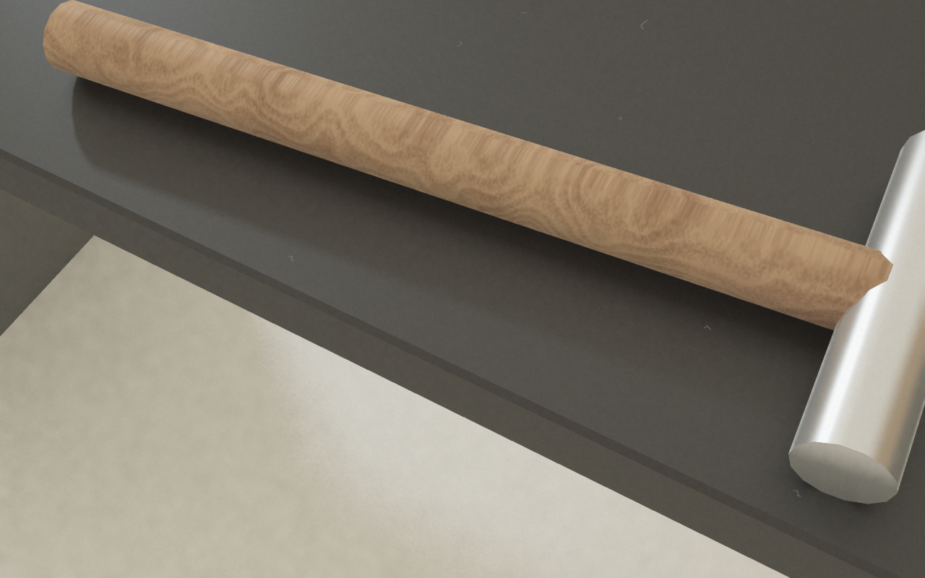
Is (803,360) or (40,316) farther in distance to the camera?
(40,316)

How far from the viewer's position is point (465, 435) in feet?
4.171

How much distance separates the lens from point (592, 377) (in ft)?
1.060

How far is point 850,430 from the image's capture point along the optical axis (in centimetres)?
27.9

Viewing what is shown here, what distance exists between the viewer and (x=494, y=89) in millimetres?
390

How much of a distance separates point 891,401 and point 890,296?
0.031m

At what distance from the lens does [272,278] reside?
35.2 cm

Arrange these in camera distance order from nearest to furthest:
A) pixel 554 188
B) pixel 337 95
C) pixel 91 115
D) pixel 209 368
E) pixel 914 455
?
pixel 914 455 < pixel 554 188 < pixel 337 95 < pixel 91 115 < pixel 209 368

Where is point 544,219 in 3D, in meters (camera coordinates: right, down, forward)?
(0.024, -0.020, 0.337)

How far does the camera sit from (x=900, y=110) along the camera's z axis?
37.0 centimetres

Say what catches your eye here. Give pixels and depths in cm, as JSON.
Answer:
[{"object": "hammer", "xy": [591, 213], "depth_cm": 32.9}]

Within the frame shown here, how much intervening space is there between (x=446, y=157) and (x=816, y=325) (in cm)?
11.7

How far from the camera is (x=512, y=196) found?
0.337 metres

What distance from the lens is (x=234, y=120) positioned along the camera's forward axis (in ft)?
1.219

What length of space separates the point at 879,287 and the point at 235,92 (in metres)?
0.202

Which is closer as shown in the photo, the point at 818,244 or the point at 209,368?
the point at 818,244

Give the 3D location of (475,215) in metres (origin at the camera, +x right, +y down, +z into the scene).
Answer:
(0.004, -0.023, 0.359)

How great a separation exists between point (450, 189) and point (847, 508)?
5.62 inches
